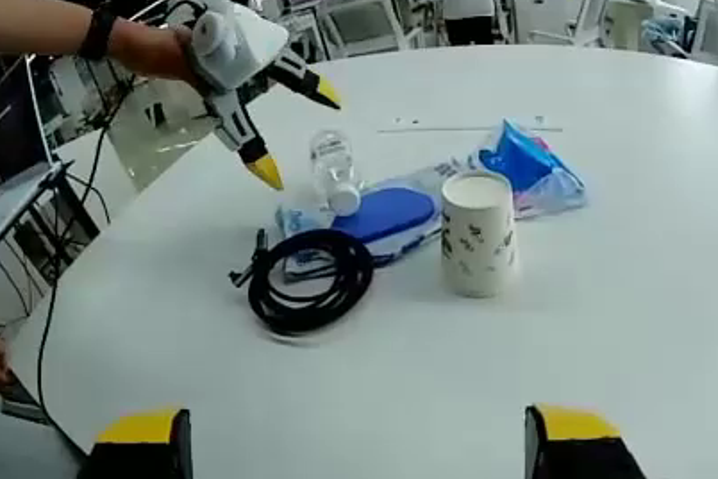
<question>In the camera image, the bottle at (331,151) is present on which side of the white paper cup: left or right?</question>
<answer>Left.</answer>
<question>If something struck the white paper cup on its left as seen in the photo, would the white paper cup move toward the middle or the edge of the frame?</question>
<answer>The edge.</answer>
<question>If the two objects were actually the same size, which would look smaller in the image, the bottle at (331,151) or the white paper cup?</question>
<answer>The bottle.</answer>
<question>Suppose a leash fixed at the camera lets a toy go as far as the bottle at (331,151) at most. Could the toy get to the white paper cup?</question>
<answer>Yes.</answer>
